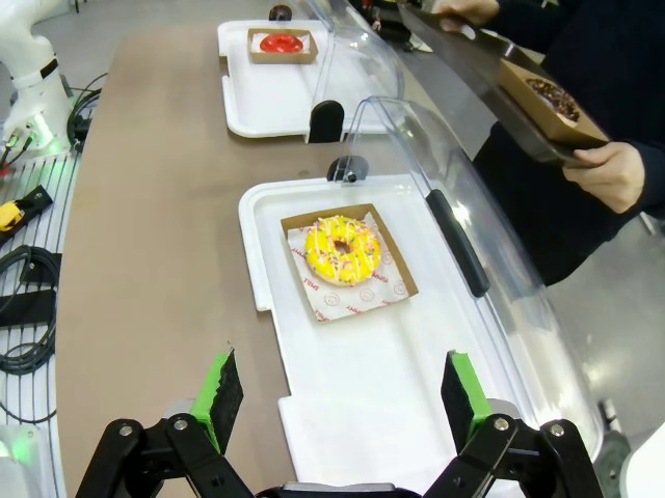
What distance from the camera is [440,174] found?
33.4 centimetres

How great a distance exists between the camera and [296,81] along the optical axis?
26.77 inches

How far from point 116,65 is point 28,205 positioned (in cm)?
35.4

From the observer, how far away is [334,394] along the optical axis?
1.241 feet

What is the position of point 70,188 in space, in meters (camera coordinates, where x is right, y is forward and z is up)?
(-0.544, 0.636, 0.143)

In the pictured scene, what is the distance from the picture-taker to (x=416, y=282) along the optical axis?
47.5cm

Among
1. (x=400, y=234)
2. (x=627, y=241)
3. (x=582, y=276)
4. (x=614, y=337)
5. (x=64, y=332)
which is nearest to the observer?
(x=64, y=332)

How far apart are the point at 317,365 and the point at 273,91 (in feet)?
1.647

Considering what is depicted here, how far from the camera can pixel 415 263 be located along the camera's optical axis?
0.490 metres

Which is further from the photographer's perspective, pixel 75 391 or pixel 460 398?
pixel 75 391

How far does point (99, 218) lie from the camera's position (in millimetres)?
449

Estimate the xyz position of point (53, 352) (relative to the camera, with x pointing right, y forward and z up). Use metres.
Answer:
(-0.444, 0.466, -0.150)

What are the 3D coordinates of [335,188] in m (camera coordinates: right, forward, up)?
(0.002, 0.514, 0.096)

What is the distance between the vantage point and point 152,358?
370 millimetres

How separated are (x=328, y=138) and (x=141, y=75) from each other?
428 millimetres

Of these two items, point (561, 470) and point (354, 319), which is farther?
point (354, 319)

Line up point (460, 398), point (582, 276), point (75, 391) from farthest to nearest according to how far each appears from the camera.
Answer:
point (582, 276)
point (75, 391)
point (460, 398)

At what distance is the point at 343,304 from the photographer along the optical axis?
437mm

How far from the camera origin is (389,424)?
37.1 centimetres

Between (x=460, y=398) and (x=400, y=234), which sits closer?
(x=460, y=398)

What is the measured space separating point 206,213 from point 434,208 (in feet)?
1.044

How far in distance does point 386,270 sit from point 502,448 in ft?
1.282

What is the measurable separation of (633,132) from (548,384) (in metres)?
0.389
